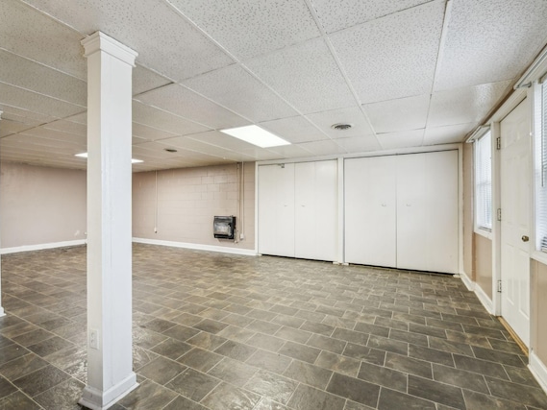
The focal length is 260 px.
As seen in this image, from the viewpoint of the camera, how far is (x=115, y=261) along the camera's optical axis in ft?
5.52

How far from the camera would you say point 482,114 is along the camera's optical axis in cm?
328

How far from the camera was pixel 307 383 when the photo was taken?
75.9 inches

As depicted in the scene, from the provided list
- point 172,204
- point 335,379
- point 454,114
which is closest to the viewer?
point 335,379

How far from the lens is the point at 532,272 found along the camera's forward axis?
214 cm

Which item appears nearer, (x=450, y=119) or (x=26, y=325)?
(x=26, y=325)

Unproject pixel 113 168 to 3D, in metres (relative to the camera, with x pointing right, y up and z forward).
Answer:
(-1.04, 0.24, 1.66)

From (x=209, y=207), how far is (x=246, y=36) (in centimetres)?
622

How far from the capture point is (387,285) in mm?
4300

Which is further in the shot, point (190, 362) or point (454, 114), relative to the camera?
point (454, 114)

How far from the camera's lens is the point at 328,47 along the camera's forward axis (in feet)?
6.09

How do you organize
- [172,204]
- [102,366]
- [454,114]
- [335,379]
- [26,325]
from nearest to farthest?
[102,366] → [335,379] → [26,325] → [454,114] → [172,204]

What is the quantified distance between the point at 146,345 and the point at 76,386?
0.61 meters

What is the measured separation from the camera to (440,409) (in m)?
1.68

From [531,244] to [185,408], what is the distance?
2.86 m

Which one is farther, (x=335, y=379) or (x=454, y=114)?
(x=454, y=114)

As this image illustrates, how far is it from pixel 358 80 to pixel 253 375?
8.70 feet

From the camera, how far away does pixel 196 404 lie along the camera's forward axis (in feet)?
5.55

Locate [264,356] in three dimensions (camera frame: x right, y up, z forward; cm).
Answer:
(-8, -133, 226)

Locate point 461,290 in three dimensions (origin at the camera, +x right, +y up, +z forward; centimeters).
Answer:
(292, -133, 407)

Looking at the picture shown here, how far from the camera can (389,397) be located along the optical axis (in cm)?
179

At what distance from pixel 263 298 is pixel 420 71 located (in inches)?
125

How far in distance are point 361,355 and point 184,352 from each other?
157 cm
